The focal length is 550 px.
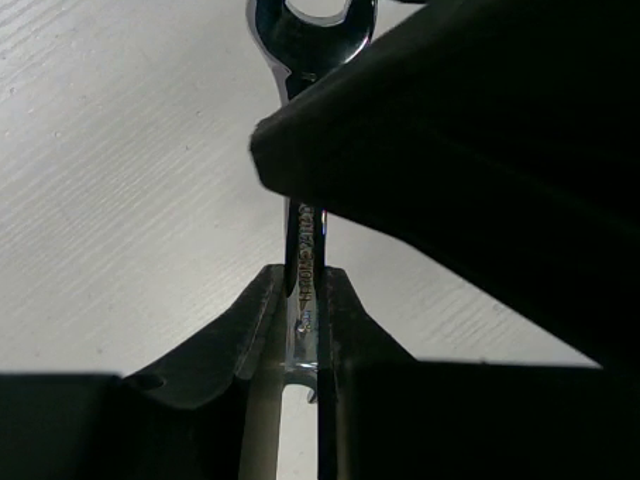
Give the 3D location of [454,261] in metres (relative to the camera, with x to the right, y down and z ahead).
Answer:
(0.019, 0.003, 0.079)

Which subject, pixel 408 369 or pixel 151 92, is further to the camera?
pixel 151 92

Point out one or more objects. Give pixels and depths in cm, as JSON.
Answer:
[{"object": "slim silver wrench", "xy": [306, 24], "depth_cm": 10.1}]

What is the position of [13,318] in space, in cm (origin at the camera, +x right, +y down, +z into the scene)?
(-12.5, 3.2, 22.5)

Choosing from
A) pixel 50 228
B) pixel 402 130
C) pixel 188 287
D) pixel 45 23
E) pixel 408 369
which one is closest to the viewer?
pixel 408 369

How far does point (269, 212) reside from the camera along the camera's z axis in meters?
0.235

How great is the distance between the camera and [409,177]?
2.85 inches

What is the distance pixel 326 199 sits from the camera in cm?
8.6

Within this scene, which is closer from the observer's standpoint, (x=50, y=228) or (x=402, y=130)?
(x=402, y=130)

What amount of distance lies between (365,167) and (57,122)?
6.72 inches

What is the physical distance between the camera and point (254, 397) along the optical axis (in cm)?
9.5

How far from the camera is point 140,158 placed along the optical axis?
8.52 inches

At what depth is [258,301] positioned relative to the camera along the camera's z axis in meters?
0.115

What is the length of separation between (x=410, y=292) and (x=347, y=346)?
179 millimetres

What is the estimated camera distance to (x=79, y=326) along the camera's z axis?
0.232 metres

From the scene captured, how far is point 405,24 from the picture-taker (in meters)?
0.066

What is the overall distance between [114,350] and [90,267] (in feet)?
0.129

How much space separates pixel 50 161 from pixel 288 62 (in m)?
0.143
